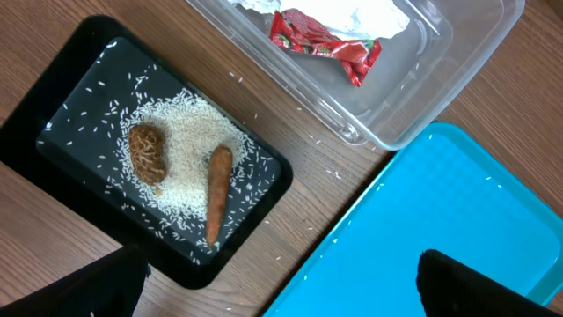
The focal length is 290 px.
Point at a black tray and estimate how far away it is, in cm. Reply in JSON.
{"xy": [102, 54], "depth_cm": 31.6}
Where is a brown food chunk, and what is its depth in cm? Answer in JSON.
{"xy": [145, 136], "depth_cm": 30.9}
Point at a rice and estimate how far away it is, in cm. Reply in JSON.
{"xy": [196, 128], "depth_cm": 33.5}
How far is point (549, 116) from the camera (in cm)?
37.6
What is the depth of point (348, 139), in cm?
35.6
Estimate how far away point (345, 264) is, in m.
0.373
